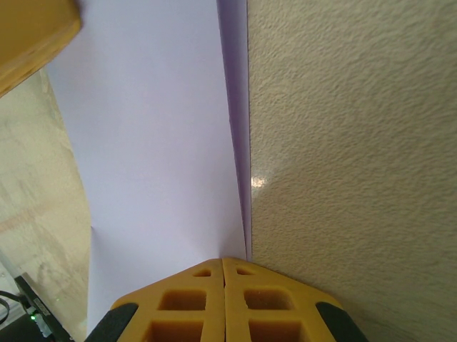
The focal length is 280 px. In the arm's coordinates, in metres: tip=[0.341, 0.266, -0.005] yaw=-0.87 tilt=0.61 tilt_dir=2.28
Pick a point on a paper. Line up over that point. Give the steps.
Paper: at (138, 80)
Spot straight below the gripper: (228, 270)
Gap right in the picture ~ -0.030 m
Gap up in the picture ~ 0.059 m
Picture right, in the arm's axes = (cos(yaw), sin(yaw)) = (cos(-0.87), sin(-0.87)) = (0.645, -0.764)
Picture up, in the arm's axes = (-sin(yaw), cos(yaw)) = (0.764, 0.645)
Move = gap right * picture right + gap up * picture up = -0.030 * (0.645, -0.764) + 0.059 * (0.764, 0.645) = (0.026, 0.061) m
Goal = tip + move = (0.341, 0.266) + (0.026, 0.061) = (0.367, 0.327) m
Distance to move = sqrt(0.026**2 + 0.061**2) = 0.066 m
Already lined up (within 0.02 m)? 0.066 >= 0.02, so no
